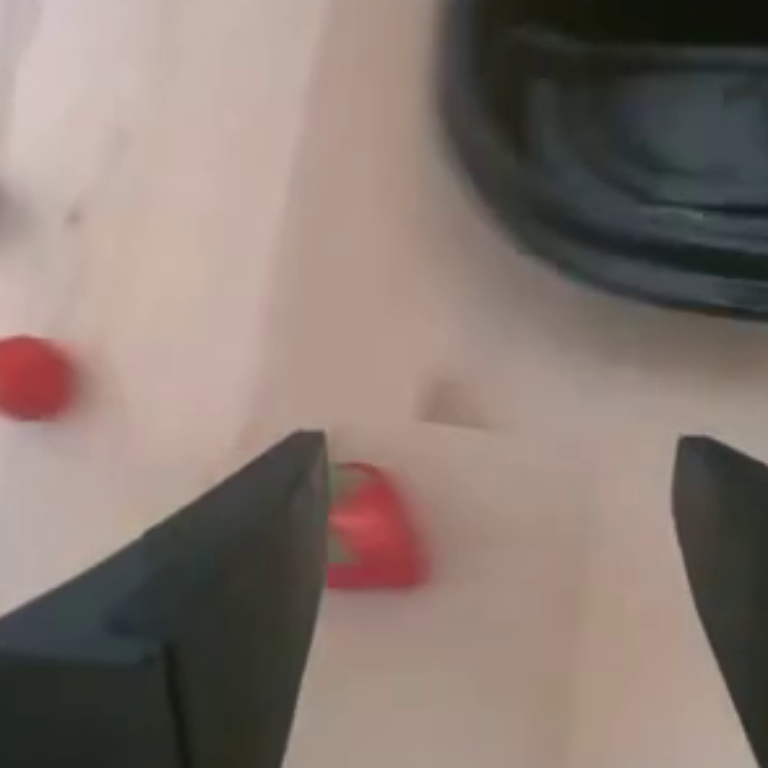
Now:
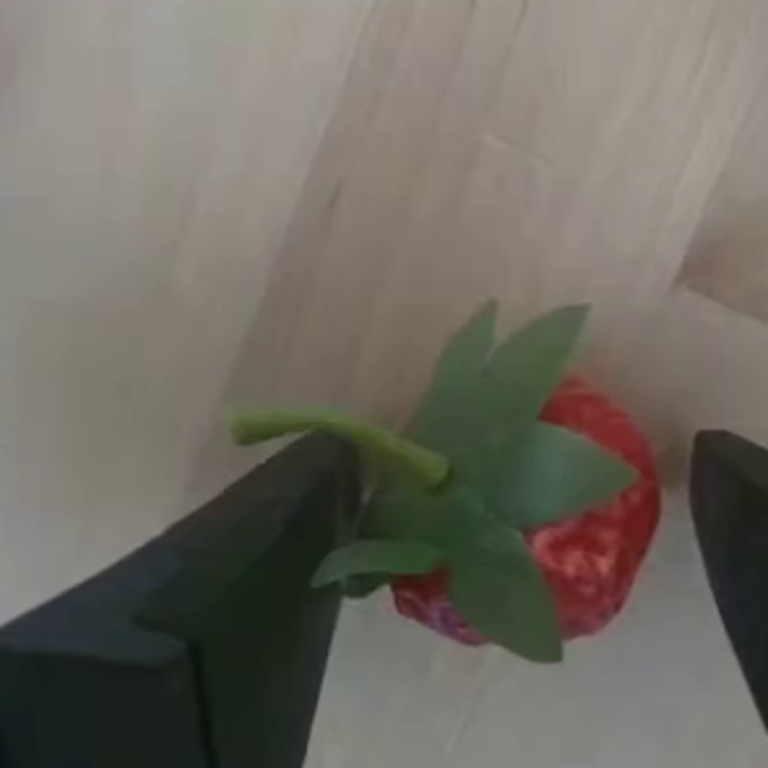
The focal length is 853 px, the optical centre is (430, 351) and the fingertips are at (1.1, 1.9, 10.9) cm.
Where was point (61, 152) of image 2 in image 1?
[156, 434]
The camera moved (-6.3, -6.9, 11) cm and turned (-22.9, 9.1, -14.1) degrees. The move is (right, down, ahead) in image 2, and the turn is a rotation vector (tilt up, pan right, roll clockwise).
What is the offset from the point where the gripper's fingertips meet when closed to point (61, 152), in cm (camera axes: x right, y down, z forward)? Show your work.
Same point in image 1: (156, 434)
Lens distortion: small
Corrected for the turn = (156, 434) rotated by (22.9, -9.1, 14.1) degrees = (6, -19)
Parallax in y = -19 - 152 = -171 px
Pixels from centre = -19 - 351 = -370 px
Depth = (focal length * move down - pixels from centre * move ahead) / parallax = (853 * (-6.9) - (-370) * 11) / (-171) = (-5885.7 - (-4070)) / (-171) = -1815.7 / (-171) = 10.6 cm
Right of the camera = (x - centre x) * depth / focal length = (61 - 430) * 10.6 / 853 = -4.6 cm
Down from the camera = (y - centre y) * depth / focal length = (152 - 351) * 10.6 / 853 = -2.5 cm
From the fingertips = (right, down, depth) - fingertips = (-4.6, -2.5, 10.6) - (1.1, 1.9, 10.9) = (-5.7, -4.4, -0.3) cm
Between the fingers? no
